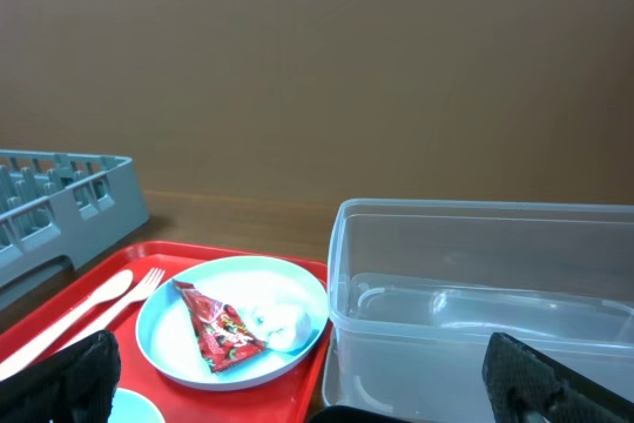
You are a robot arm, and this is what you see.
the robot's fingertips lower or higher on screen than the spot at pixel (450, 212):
lower
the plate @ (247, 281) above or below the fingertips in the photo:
above
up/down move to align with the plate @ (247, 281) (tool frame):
0.180 m down
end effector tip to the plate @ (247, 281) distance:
0.342 m
